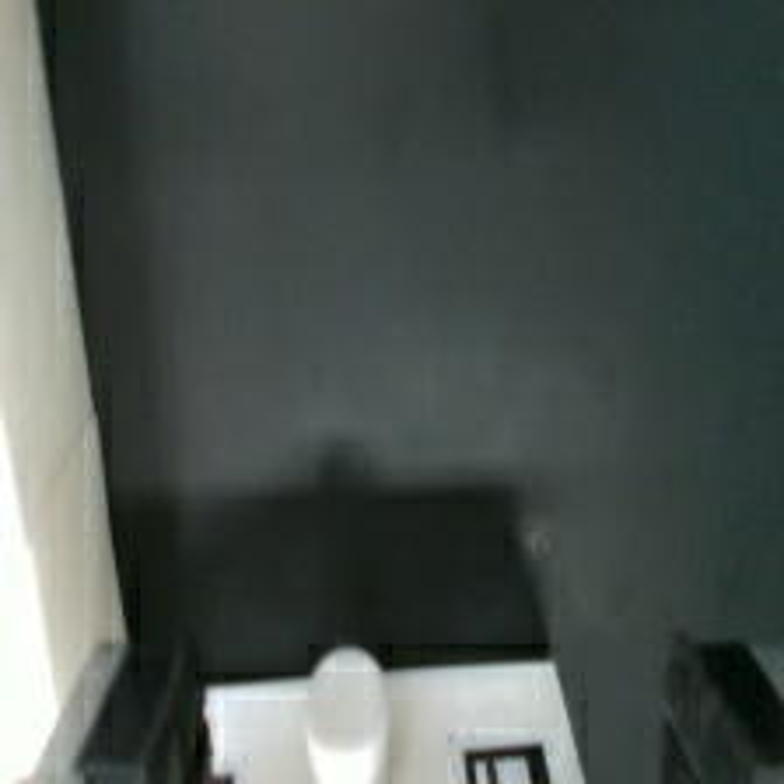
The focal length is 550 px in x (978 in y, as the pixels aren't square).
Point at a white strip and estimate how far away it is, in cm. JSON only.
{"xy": [29, 351], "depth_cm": 10.5}
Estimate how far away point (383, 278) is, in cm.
12.3
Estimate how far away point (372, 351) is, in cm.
12.7
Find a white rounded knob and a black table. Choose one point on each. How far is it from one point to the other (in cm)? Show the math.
White rounded knob: pixel (344, 719), depth ≈ 12.1 cm
Black table: pixel (421, 316), depth ≈ 12.6 cm
Offset in the image plane ≈ 5.3 cm
Depth offset = 12.6 - 12.1 = 0.5 cm
Total distance = √(offset in the image plane² + depth offset²) = √(5.3² + 0.5²) = 5.3 cm
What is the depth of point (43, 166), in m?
0.108
